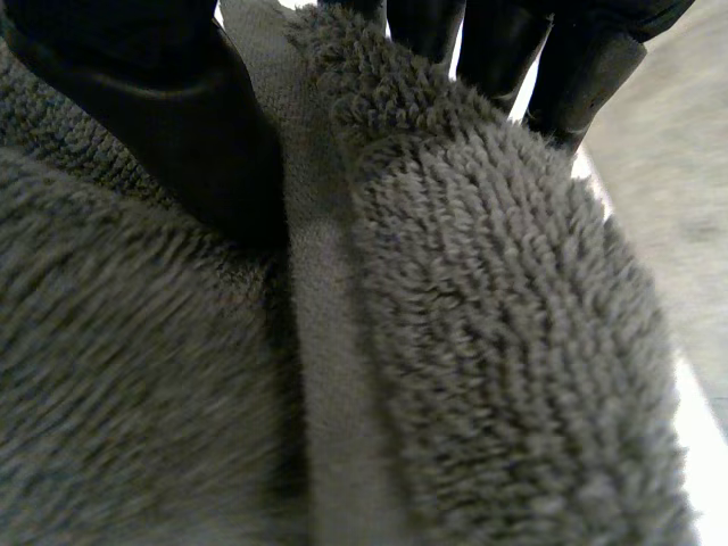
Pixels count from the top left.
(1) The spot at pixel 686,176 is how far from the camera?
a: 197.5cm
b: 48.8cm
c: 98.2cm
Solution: b: 48.8cm
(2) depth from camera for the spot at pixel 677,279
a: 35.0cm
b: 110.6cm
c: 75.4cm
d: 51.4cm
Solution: d: 51.4cm
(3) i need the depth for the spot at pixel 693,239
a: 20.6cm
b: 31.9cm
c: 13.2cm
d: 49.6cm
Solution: d: 49.6cm
